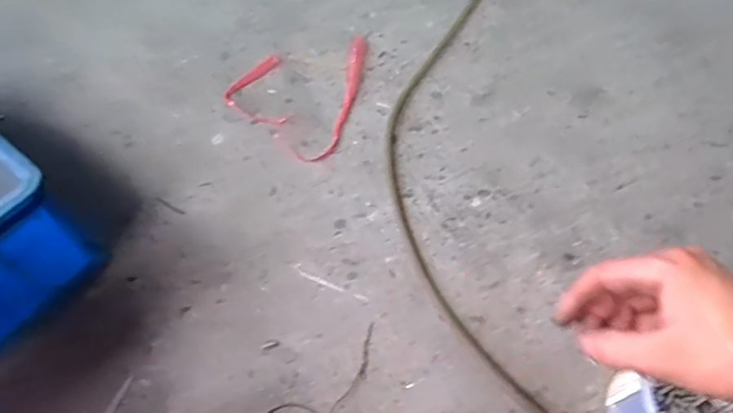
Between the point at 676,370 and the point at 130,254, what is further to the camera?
the point at 130,254

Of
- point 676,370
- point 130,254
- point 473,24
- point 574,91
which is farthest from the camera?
point 473,24

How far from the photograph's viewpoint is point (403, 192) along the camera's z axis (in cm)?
60.4

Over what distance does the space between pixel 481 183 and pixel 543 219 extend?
0.076 metres

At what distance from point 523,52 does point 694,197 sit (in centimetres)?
26.9

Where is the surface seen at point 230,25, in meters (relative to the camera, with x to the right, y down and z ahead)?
(-0.182, -0.242, 0.747)

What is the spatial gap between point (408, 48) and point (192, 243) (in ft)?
1.197

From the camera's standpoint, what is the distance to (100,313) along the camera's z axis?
543 mm

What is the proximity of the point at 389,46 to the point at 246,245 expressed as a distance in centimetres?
32.7

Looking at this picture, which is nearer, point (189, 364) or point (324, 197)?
point (189, 364)

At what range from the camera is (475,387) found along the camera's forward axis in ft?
1.616

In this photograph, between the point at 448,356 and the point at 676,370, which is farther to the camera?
the point at 448,356

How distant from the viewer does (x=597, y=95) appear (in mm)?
670

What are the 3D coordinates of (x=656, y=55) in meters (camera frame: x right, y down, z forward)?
(0.360, -0.188, 0.692)

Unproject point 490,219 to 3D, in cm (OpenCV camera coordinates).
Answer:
(12.9, 1.3, 58.5)

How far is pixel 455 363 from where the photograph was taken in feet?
1.647

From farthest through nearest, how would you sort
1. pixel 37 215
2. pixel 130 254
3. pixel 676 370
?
pixel 130 254
pixel 37 215
pixel 676 370

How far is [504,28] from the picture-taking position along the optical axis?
2.426ft

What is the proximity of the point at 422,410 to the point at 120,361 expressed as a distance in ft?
0.917

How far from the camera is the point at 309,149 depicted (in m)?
0.634

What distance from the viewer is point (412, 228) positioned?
0.578m

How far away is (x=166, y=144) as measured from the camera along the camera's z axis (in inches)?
25.47

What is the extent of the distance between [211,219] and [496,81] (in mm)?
378
